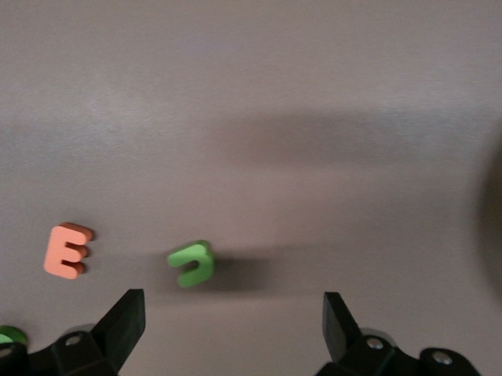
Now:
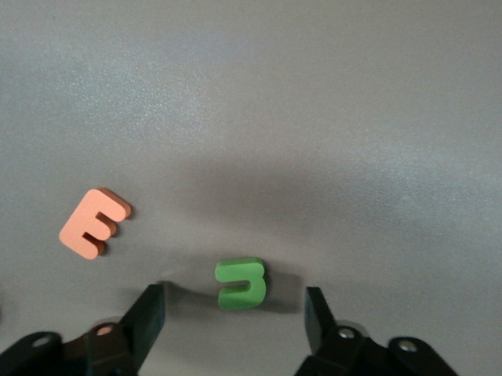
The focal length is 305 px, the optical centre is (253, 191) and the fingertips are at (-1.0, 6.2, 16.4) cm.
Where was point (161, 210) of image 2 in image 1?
[116, 226]
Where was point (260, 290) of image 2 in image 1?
[208, 265]
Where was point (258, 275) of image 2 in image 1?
[201, 253]
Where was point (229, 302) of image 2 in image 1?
[187, 281]
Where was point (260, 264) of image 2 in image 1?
[200, 244]
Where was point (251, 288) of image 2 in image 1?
[200, 266]
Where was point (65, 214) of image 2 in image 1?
[44, 250]
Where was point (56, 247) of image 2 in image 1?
[45, 276]
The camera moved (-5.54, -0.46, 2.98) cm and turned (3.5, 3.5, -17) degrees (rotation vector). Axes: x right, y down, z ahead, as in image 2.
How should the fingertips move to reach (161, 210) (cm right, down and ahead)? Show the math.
Match in image 1: (116, 226)
Lens distortion: small
Without the rotation = (116, 226) rotated by (-3.5, -3.5, 17) degrees = (85, 200)
Disparity in x = 85 - 161 = -76 px
Pixels from centre = 85 - 253 = -168 px
Depth = (focal length * move right - pixels from centre * move ahead) / disparity = (305 * (-5.54) - (-168) * 2.98) / (-76) = (-1689.7 - (-500.64)) / (-76) = -1189.06 / (-76) = 15.6 cm
Right of the camera = (x - centre x) * depth / focal length = (161 - 253) * 15.6 / 305 = -4.7 cm
Down from the camera = (y - centre y) * depth / focal length = (210 - 191) * 15.6 / 305 = 1.0 cm
Offset = (right, down, depth) - fingertips = (-4.7, 1.0, 15.6) - (-1.0, 6.2, 16.4) = (-3.7, -5.2, -0.8) cm
Is that point where the fingertips would close? no
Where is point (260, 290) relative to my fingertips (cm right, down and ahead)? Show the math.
Match in image 1: (208, 265)
Lens distortion: small
Without the rotation = (208, 265) rotated by (-3.5, -3.5, 17) degrees = (165, 266)
Disparity in x = 165 - 260 = -95 px
Pixels from centre = 165 - 253 = -88 px
Depth = (focal length * move right - pixels from centre * move ahead) / disparity = (305 * (-5.54) - (-88) * 2.98) / (-95) = (-1689.7 - (-262.24)) / (-95) = -1427.46 / (-95) = 15.0 cm
Right of the camera = (x - centre x) * depth / focal length = (260 - 253) * 15.0 / 305 = 0.3 cm
Down from the camera = (y - centre y) * depth / focal length = (290 - 191) * 15.0 / 305 = 4.9 cm
Offset = (right, down, depth) - fingertips = (0.3, 4.9, 15.0) - (-1.0, 6.2, 16.4) = (1.3, -1.3, -1.4) cm
Is that point where the fingertips would close? maybe
